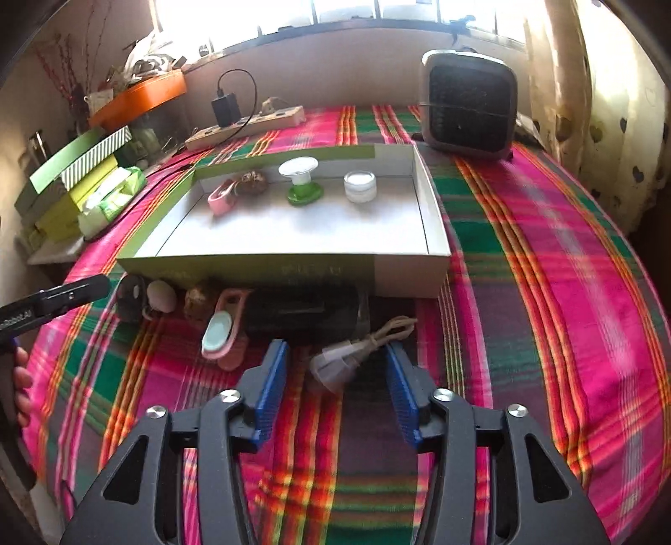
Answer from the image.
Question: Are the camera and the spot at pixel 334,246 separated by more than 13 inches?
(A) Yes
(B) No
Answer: (B) No

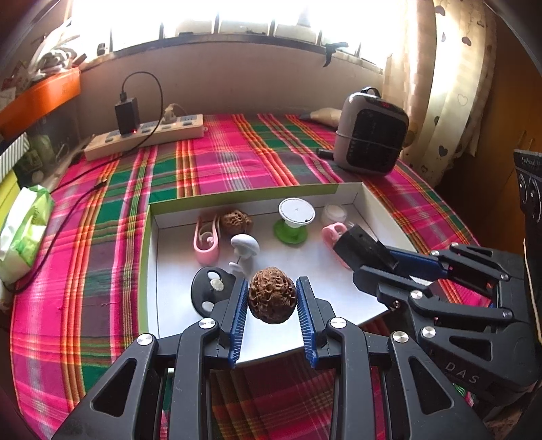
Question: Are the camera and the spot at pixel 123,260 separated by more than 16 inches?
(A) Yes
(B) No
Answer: (B) No

